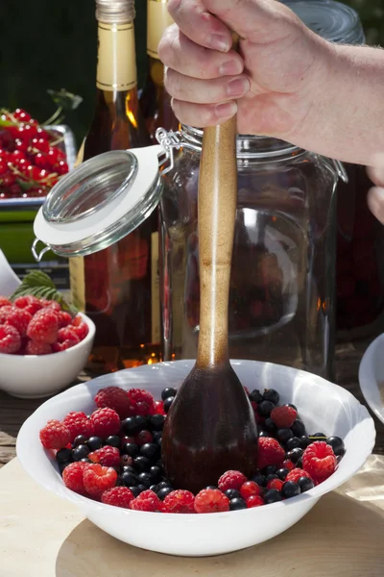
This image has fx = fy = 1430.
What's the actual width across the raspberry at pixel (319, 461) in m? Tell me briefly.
0.020 m, roughly.
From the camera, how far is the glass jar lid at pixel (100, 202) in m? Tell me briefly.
Close to 0.904 m.
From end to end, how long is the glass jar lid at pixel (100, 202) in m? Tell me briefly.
Around 0.101 m long.
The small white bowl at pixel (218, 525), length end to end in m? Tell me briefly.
Approximately 0.199 m.
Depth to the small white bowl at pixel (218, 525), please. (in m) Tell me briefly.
Looks like 0.792 m.
